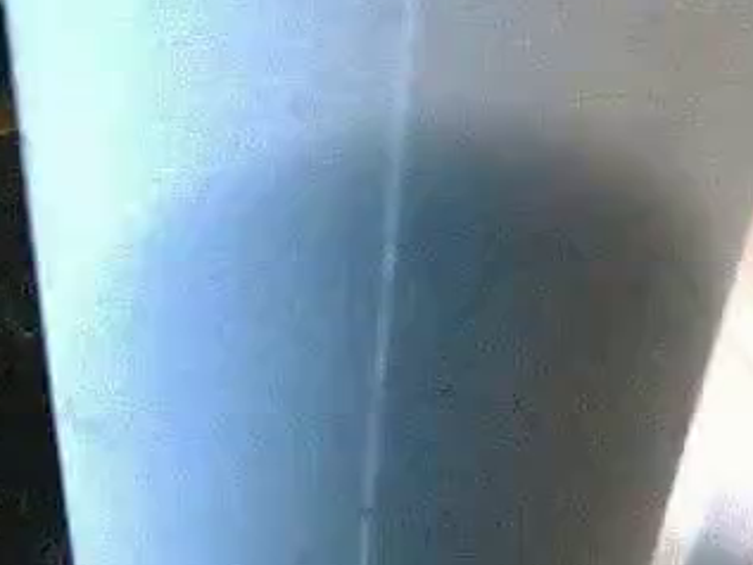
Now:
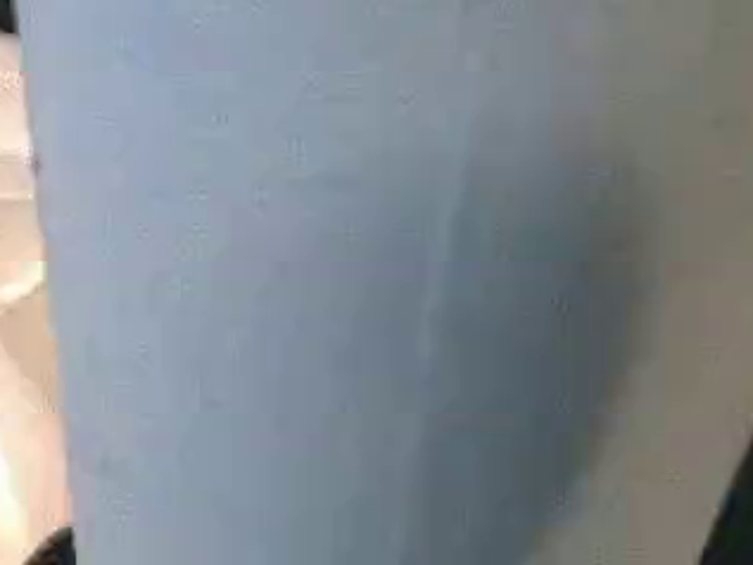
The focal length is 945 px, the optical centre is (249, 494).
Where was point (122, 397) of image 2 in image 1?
moved
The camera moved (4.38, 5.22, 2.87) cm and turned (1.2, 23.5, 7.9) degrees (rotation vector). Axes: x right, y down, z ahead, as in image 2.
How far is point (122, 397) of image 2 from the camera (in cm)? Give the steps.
In image 1: it moved, so can't triangulate
Estimated depth ≈ 5.4 cm
